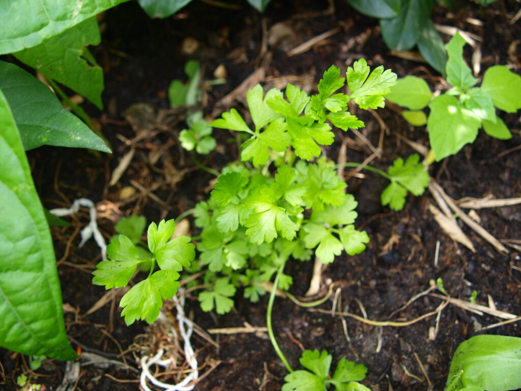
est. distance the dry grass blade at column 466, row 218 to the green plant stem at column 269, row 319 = 147 millimeters.
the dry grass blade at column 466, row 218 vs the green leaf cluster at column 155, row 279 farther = The dry grass blade.
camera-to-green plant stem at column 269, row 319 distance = 337 millimeters.
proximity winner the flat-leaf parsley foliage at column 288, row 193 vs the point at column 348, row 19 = The flat-leaf parsley foliage at column 288, row 193.
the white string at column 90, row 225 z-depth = 374 millimeters.
